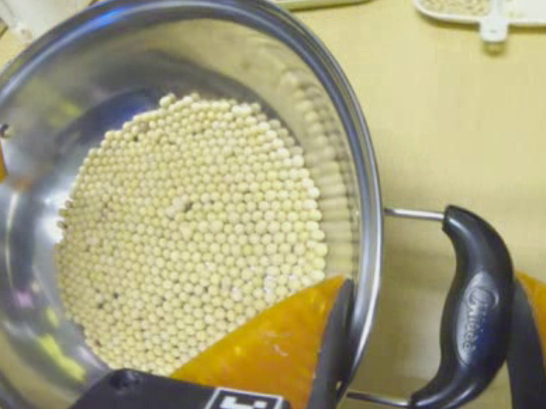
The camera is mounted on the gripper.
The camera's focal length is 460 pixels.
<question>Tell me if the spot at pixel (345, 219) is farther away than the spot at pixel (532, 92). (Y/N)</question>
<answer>N</answer>
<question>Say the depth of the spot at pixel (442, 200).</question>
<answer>11.5 inches</answer>
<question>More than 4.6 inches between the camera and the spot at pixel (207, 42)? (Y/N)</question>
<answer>Y</answer>
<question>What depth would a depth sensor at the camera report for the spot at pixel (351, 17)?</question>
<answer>15.9 inches</answer>
